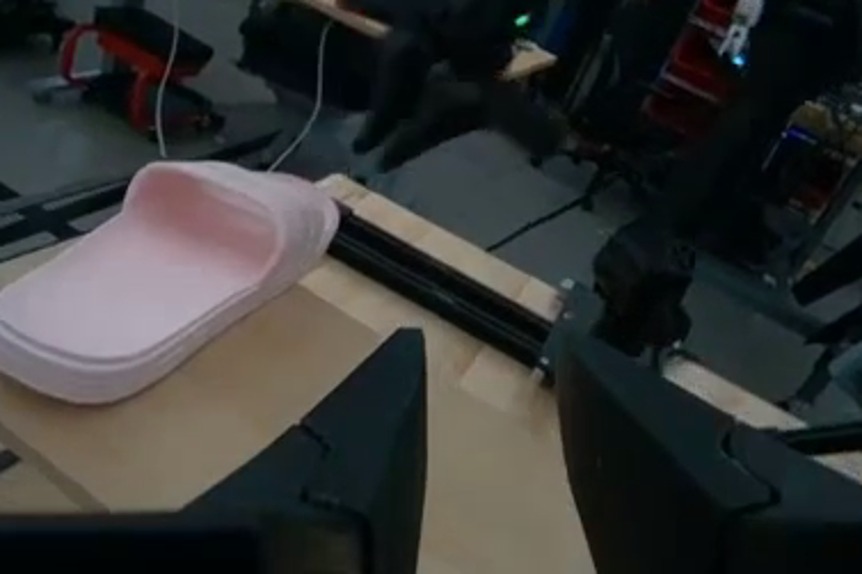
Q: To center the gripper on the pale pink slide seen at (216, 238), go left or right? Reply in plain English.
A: From what I can see, left.
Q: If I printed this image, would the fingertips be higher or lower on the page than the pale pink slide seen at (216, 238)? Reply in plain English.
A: In the image, the fingertips appear lower than the pale pink slide seen at (216, 238).
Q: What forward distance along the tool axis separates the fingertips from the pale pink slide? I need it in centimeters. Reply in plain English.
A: 32.7 cm along the approach axis.
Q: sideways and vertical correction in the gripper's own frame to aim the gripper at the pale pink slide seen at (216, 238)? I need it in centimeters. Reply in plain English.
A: It's 13.8 cm to the left and 9.4 cm down.
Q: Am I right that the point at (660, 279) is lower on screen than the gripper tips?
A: No.
